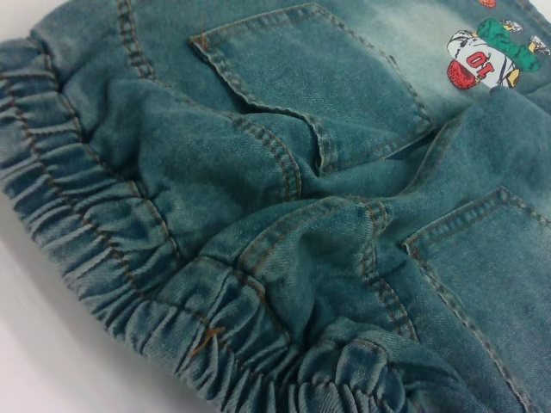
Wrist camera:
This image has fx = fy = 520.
Estimate the distance from the camera to the ruffled waist at 103,250. Answer: 200 mm
Estimate the distance from the camera to point 108,133. Answer: 222 mm
Estimate the distance from the camera to point 419,372. Answer: 211 mm
Estimate the distance from the camera to point 345,293. Answer: 237 mm
Estimate the distance from the camera to point 134,182. Answer: 219 mm
Estimate the distance from the camera to point 250,306. Answer: 206 mm
How far does the camera sit from point 208,68? Answer: 270 mm
Compute the depth of point 505,101 in camera coordinates. Answer: 328 mm
